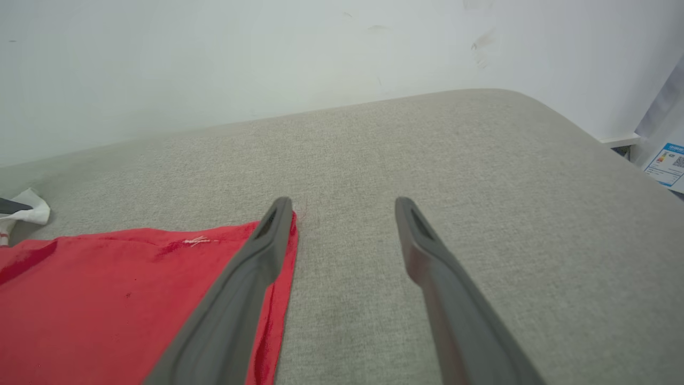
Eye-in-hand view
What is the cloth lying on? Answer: The cloth is lying on the grey tabletop.
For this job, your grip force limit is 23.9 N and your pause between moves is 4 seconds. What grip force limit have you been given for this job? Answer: The grip force limit for this job is 23.9 N.
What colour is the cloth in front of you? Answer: Red
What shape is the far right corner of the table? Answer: Rounded
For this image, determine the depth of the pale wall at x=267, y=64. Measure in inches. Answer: 19.1 inches
